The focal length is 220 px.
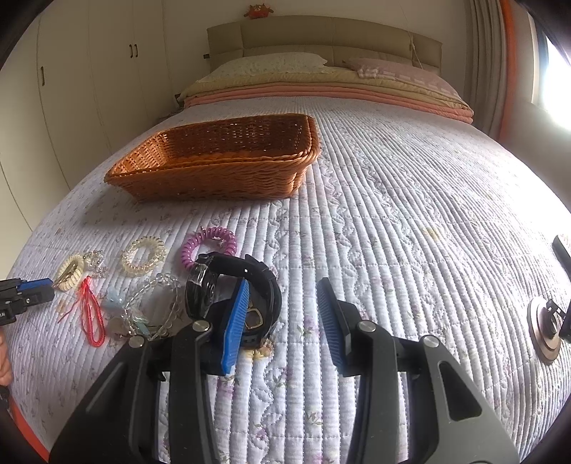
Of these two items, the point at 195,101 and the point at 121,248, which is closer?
the point at 121,248

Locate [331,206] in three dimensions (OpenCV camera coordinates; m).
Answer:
(0.053, -0.030, 0.246)

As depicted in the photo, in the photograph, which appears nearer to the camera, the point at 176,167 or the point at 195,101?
the point at 176,167

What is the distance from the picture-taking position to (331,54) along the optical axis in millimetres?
1178

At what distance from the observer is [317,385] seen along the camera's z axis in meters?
0.11

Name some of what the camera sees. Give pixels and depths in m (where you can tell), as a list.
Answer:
- round brown disc [541, 331]
- wicker basket [221, 161]: 0.203 m
- black watch [228, 282]: 0.169 m

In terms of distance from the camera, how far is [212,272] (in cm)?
14.5

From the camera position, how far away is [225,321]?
0.08m

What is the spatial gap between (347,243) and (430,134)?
0.59 meters

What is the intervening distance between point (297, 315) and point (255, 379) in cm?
5.6

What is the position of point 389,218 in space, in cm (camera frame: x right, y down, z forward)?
(11.8, -1.5, 22.7)

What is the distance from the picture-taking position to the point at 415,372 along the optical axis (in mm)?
54

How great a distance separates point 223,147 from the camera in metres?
0.35

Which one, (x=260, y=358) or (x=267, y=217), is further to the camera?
(x=267, y=217)

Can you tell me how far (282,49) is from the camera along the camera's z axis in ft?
3.95

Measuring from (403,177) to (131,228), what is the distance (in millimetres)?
391

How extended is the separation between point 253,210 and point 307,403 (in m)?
0.20

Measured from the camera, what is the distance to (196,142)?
0.35 m
